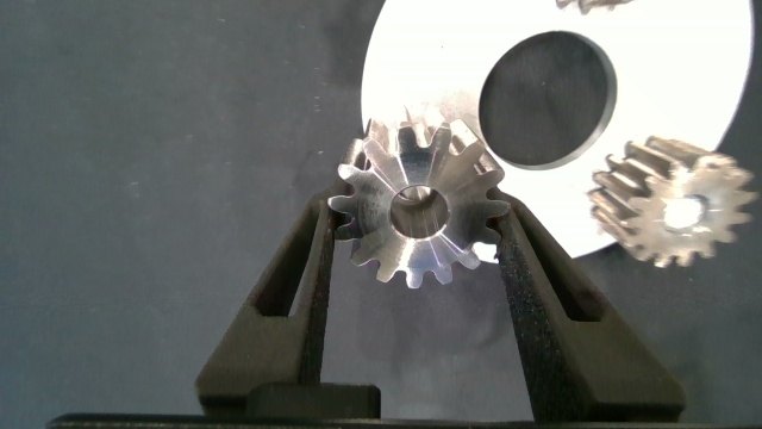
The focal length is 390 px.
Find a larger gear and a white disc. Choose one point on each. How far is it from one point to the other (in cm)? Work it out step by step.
Larger gear: at (419, 207), depth ≈ 11.5 cm
White disc: at (673, 43), depth ≈ 13.8 cm
Difference across the image ≈ 11.1 cm
Depth difference = 13.8 - 11.5 = 2.3 cm
Total distance = √(difference across the image² + depth difference²) = √(11.1² + 2.3²) = 11.3 cm
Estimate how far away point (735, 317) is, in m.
0.194
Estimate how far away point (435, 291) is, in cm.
19.1
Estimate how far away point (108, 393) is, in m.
0.225
